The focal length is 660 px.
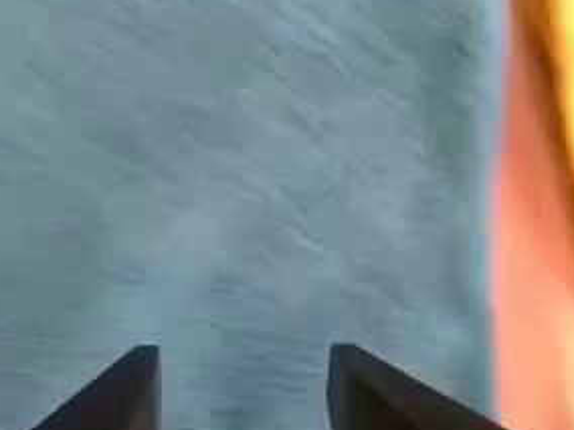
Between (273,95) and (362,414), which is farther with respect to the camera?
(273,95)

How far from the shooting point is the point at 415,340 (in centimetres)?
17.6

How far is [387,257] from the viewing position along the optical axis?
18.0 centimetres

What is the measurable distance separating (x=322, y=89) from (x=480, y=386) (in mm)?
90

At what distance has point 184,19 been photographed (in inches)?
7.12

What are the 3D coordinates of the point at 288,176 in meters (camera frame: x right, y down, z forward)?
(0.000, -0.010, 0.178)

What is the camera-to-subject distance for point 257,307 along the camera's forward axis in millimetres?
165

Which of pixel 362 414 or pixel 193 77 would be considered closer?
pixel 362 414

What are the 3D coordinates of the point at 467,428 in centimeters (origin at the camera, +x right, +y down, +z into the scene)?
(2.0, 2.4, 7.6)

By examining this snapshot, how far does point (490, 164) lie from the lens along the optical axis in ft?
0.655

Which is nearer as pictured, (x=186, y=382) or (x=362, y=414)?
(x=362, y=414)

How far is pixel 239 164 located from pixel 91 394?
102 mm

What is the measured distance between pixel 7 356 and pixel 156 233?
0.047 metres

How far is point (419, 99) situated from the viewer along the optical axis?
197mm

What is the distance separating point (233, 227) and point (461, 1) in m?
0.103

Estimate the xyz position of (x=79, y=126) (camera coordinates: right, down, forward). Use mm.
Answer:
(-53, -23, 163)

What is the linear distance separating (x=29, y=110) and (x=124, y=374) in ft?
0.319

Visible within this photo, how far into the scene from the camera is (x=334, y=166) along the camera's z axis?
183 mm

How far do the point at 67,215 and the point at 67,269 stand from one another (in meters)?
0.014

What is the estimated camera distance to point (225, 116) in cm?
17.7

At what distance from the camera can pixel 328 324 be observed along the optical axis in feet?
0.557
